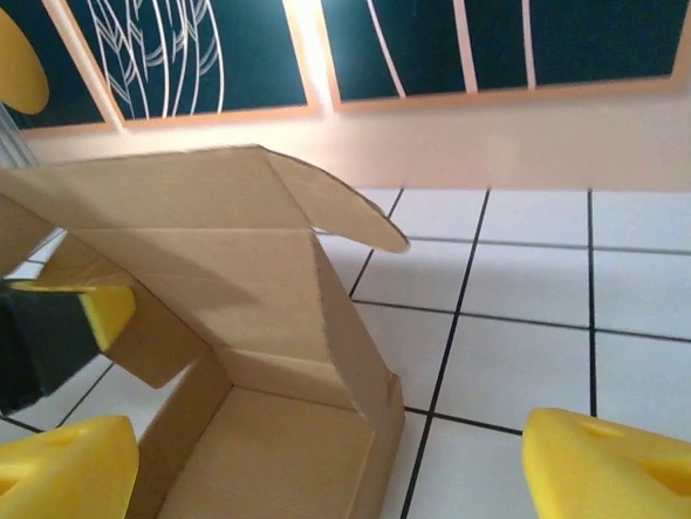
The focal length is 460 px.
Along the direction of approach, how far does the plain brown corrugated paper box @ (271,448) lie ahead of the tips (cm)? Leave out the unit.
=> 17.0
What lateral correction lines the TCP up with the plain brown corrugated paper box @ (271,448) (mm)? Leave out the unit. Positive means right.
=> -35
